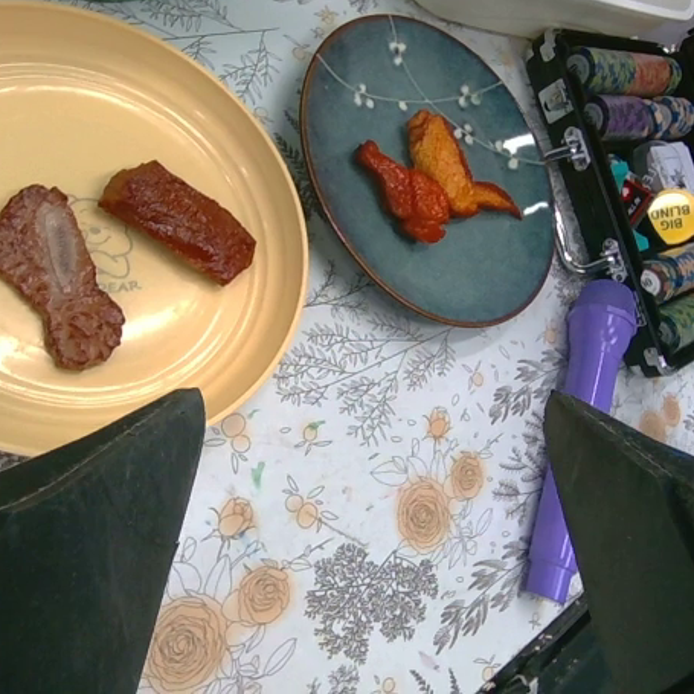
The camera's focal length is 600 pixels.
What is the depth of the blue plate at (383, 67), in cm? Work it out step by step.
Physical size ≈ 20.8 cm
Edge pixels: (352, 21), (502, 321)
Apparent size = √((502 − 352)² + (321 − 21)²) = 335 px
Distance = focal length × physical size / apparent size = 600 × 20.8 / 335 = 37.3 cm
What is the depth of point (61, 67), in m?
0.270
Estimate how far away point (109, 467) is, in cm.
9.8
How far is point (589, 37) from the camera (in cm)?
50.7
